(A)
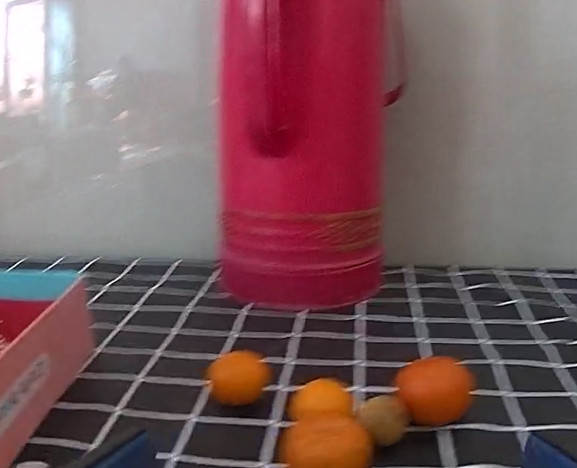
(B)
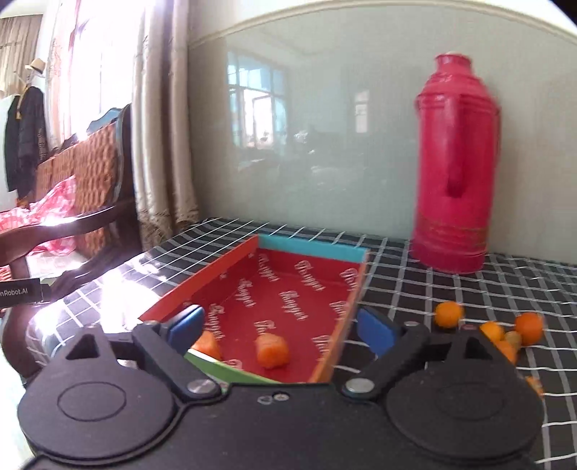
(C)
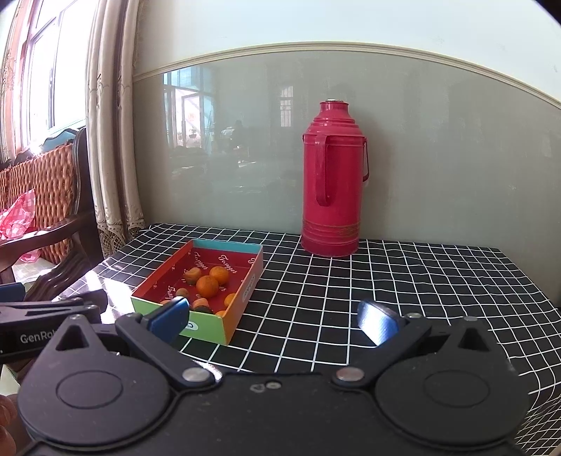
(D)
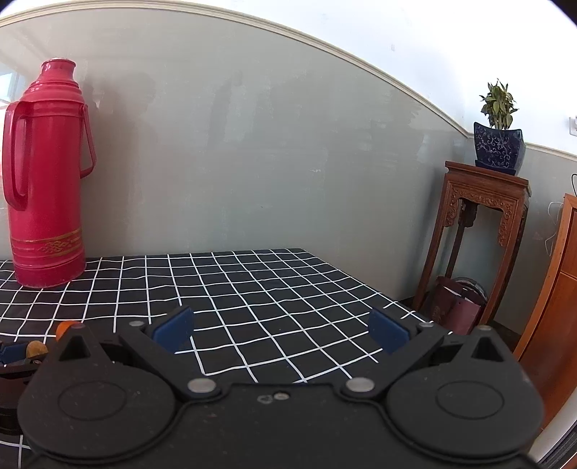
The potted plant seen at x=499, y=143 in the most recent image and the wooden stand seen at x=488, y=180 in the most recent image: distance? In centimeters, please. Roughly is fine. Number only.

15

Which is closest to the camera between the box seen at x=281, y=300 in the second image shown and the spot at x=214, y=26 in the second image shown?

box seen at x=281, y=300 in the second image shown

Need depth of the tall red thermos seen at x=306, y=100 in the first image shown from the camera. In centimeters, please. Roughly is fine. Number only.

42

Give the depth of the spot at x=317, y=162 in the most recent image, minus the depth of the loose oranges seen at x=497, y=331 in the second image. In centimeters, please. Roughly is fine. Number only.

44

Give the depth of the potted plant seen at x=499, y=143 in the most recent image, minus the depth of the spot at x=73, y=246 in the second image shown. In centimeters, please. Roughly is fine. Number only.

-22

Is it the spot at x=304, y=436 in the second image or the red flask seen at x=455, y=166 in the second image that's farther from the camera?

red flask seen at x=455, y=166 in the second image

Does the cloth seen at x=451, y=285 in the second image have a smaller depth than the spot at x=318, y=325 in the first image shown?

yes

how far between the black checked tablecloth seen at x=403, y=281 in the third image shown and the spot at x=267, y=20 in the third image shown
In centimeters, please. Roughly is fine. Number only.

78

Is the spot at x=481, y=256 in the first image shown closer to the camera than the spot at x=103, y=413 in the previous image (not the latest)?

no

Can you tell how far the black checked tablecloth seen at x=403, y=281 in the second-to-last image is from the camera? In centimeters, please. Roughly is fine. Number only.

49

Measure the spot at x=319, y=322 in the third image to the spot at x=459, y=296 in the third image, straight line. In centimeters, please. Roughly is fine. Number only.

30

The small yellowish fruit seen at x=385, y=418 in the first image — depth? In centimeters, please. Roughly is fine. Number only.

27

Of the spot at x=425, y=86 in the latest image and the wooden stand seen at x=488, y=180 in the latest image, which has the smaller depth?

wooden stand seen at x=488, y=180 in the latest image

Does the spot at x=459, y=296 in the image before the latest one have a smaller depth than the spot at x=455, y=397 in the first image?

no

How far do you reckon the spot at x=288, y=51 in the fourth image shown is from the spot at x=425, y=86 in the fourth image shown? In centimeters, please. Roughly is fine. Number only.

60

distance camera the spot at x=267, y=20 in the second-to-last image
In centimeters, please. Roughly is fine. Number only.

55

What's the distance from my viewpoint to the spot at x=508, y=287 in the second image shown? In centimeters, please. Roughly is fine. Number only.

30

